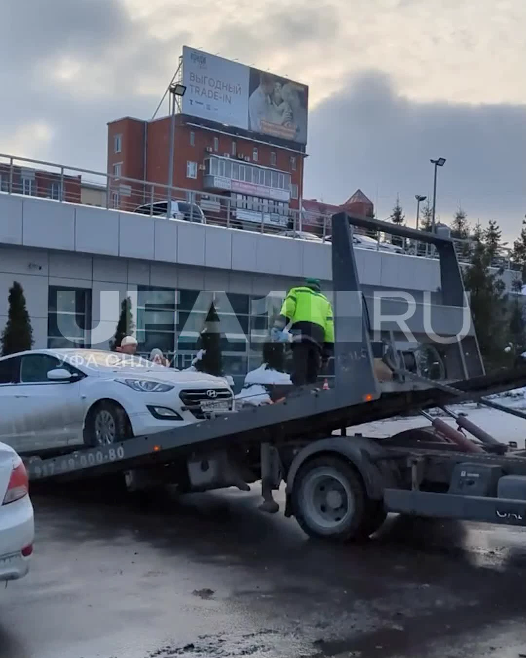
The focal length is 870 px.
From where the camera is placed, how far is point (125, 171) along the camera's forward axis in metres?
68.7

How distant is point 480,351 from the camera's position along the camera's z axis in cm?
864

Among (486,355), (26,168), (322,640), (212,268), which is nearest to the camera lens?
(322,640)

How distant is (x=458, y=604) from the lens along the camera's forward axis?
5824 mm

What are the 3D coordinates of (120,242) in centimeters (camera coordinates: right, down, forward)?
(-359, -216, 2191)

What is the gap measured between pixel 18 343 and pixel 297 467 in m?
13.9

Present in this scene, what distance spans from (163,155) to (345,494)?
63.7 m

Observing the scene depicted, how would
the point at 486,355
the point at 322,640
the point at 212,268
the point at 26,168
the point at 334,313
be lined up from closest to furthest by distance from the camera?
the point at 322,640
the point at 334,313
the point at 486,355
the point at 26,168
the point at 212,268

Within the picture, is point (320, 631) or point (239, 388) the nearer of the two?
point (320, 631)

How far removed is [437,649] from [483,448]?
3.35 meters

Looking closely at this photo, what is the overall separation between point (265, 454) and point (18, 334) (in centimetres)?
1345

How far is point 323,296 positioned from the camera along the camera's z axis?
28.6 feet

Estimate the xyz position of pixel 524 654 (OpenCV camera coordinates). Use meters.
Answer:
(1.45, 1.81, 4.84)

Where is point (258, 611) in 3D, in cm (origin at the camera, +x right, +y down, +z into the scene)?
(-3, 183, 565)

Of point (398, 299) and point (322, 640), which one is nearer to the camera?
point (322, 640)

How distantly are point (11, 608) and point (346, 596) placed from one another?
222 cm

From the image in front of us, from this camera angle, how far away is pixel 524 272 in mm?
24484

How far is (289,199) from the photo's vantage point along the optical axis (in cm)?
7375

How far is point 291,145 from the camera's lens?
252ft

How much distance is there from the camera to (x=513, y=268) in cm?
2792

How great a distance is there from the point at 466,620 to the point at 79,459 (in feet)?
15.2

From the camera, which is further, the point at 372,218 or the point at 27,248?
the point at 27,248

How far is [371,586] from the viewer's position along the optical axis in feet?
20.6
